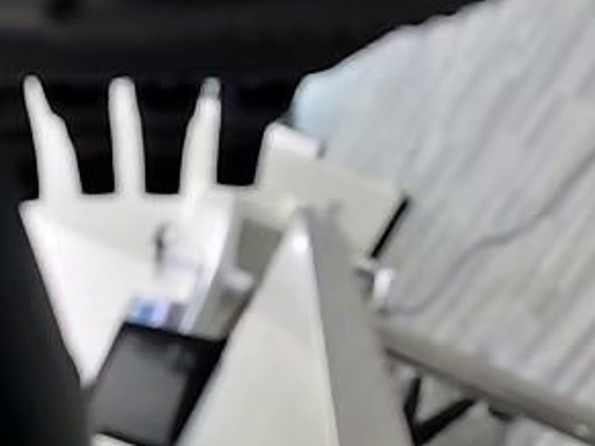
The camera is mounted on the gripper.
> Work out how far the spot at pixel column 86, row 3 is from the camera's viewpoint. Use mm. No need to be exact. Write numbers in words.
Fifty-eight millimetres.
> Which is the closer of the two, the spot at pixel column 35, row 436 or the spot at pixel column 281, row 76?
The spot at pixel column 35, row 436.
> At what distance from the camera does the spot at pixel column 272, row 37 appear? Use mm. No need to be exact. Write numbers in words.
Seventy-one millimetres.
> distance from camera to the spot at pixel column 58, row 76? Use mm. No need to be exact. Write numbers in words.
Seventy-two millimetres.
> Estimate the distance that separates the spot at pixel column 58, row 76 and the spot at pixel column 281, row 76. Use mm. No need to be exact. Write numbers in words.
Twenty-nine millimetres.
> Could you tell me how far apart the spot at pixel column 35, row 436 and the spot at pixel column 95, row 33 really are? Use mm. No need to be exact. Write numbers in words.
Forty-two millimetres.
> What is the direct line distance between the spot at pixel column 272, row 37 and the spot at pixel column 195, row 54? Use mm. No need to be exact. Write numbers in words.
Nine millimetres.
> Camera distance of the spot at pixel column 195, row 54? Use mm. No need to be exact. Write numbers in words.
Seventy-three millimetres.
